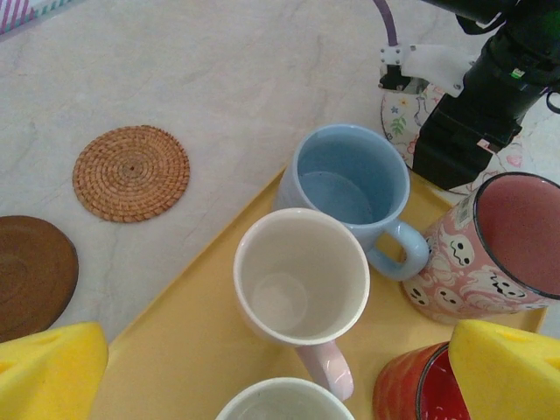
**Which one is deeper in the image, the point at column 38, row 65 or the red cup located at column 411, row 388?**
point at column 38, row 65

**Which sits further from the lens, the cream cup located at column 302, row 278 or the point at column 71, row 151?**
point at column 71, row 151

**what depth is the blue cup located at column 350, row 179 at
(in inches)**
13.2

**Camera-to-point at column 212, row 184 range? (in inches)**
13.2

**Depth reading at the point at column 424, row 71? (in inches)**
11.3

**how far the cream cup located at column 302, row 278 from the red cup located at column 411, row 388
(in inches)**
4.5

